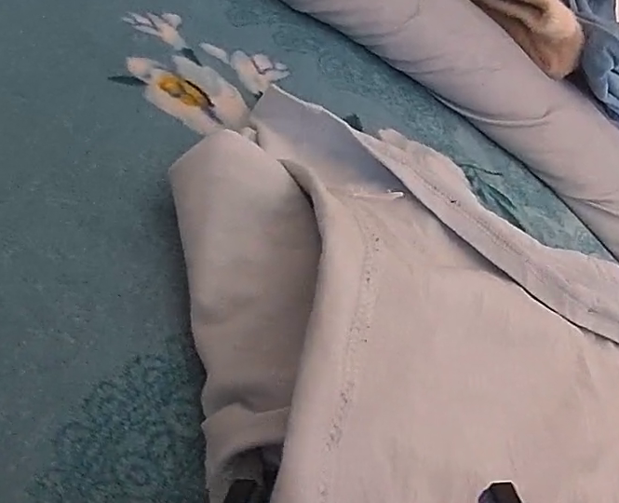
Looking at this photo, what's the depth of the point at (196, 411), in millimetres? 157 mm
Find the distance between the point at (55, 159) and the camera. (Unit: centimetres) 18.5 cm
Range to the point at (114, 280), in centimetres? 17.0 cm
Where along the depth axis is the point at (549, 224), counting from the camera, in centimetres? 36.7 cm
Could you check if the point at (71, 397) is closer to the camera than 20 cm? yes
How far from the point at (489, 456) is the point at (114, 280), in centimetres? 13.7 cm
